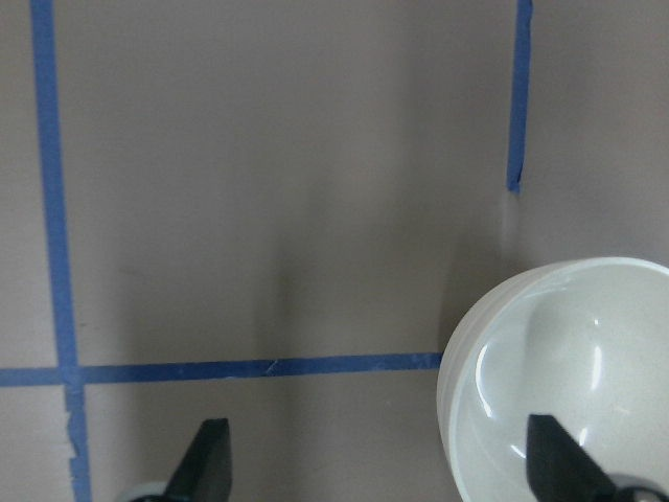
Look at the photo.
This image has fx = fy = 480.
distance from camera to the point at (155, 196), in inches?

9.7 inches

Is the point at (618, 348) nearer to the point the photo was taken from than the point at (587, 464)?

No

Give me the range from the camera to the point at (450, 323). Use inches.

11.1 inches

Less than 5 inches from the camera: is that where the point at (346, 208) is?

No

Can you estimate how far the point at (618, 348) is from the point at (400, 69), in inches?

7.9 inches

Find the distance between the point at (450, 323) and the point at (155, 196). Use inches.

6.9 inches

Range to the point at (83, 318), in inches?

9.7 inches

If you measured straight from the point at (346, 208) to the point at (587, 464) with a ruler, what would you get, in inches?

6.9 inches

